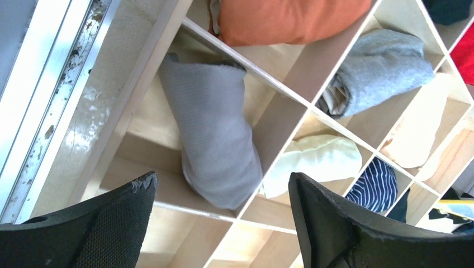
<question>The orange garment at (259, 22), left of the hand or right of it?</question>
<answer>The orange garment at (259, 22)? right.</answer>
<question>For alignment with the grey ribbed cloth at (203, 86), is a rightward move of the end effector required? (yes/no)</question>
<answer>No</answer>
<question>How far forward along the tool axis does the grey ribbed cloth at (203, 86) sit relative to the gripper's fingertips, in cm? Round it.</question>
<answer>Still 3cm.</answer>
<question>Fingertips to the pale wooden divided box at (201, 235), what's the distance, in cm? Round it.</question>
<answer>approx 11cm</answer>
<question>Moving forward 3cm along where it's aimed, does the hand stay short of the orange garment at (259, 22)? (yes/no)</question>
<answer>Yes</answer>
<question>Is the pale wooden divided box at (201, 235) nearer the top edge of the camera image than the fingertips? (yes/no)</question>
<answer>No.</answer>
